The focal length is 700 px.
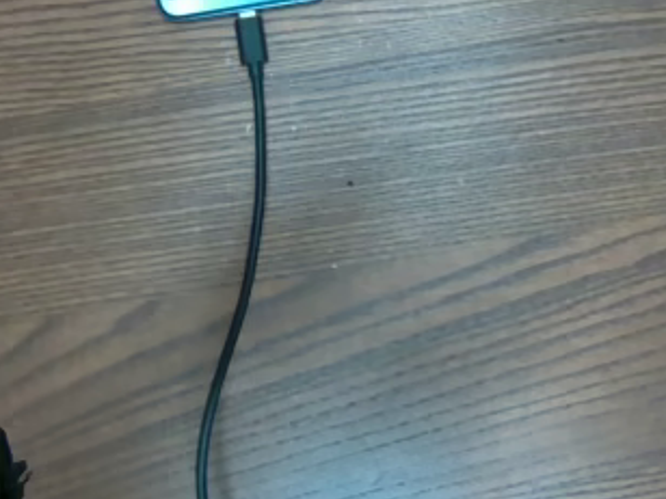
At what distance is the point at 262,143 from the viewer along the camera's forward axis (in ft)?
1.029

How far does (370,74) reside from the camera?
31.1 cm

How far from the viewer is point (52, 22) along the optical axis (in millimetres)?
310

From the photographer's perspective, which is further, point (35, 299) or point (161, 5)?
point (35, 299)

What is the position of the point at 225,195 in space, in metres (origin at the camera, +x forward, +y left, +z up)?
(0.317, 0.048, 0.025)

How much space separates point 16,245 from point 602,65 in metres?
0.276

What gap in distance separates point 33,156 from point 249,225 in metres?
0.101

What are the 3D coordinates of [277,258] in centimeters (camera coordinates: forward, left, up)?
(32.0, 2.5, -0.4)

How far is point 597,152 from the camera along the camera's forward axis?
12.36 inches

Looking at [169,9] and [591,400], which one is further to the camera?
[591,400]

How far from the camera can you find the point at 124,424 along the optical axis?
32.9cm

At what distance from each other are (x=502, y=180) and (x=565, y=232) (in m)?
0.038

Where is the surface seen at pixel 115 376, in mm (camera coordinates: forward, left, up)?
(327, 99, -58)

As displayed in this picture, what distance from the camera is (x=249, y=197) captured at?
318 mm

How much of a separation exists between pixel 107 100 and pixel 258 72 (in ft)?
0.225

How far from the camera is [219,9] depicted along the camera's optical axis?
0.988 ft

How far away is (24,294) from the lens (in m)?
0.323

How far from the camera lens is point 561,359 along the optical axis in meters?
0.325

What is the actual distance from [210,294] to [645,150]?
20.9 centimetres

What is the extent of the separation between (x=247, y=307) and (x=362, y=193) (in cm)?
7.3
